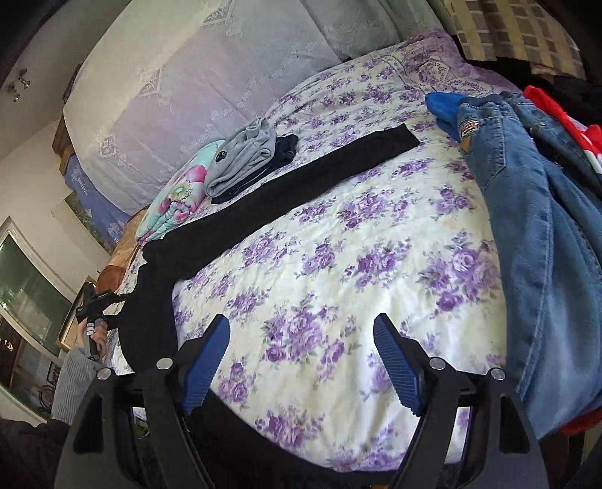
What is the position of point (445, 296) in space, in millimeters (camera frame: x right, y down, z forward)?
(110, 31, 152)

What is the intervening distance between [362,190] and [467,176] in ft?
0.494

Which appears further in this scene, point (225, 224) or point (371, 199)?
point (225, 224)

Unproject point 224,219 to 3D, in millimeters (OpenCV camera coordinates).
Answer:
(-164, -77, 465)

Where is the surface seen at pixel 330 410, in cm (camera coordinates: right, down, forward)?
(2.1, 11.6, 14.6)

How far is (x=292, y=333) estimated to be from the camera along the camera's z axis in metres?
0.215

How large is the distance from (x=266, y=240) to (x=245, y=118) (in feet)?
2.480

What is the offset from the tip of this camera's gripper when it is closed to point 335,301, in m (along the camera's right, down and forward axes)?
(0.030, 0.006, 0.086)

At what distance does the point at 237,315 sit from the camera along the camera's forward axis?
269 mm

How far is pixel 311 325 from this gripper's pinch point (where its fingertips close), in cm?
8.5

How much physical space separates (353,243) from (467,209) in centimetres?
13.2

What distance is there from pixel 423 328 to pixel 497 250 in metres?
0.092

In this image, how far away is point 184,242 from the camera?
507mm

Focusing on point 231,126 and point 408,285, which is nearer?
point 408,285

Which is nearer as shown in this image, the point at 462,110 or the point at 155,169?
the point at 462,110

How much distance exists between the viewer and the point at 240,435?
0.515 feet

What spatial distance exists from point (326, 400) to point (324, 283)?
0.119 metres

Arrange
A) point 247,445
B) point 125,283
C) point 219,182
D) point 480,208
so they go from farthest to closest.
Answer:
point 125,283
point 219,182
point 480,208
point 247,445

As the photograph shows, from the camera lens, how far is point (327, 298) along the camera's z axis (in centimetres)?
22.2

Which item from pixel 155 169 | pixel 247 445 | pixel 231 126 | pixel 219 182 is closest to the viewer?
pixel 247 445

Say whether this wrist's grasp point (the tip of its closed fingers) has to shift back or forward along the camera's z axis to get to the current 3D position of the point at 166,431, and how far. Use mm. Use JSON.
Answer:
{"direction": "back", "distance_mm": 90}

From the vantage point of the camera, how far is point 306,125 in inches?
26.77

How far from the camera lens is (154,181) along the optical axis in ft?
3.450

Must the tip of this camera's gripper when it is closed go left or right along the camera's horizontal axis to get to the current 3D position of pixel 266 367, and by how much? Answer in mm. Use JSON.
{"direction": "left", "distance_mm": 35}

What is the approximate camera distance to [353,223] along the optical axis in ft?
0.899

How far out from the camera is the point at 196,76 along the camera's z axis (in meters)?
0.668

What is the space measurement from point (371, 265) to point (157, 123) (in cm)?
114.8
